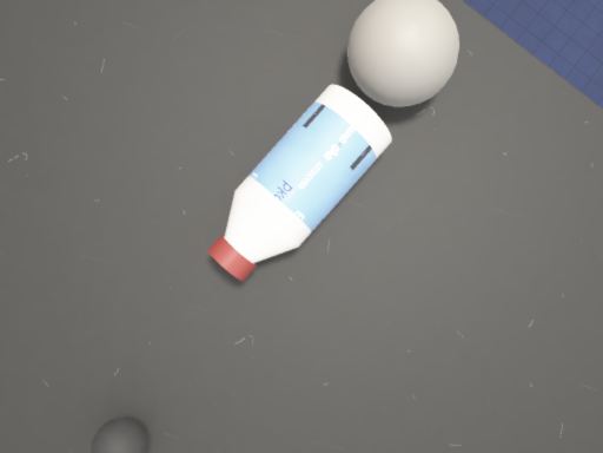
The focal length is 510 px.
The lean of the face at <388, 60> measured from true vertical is 52 deg.
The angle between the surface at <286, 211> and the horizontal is 18 deg.
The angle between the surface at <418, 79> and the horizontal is 51 deg.
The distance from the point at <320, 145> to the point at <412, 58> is 7 cm.
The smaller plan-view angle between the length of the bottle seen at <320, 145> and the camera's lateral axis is 48 deg.
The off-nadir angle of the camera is 3 deg.
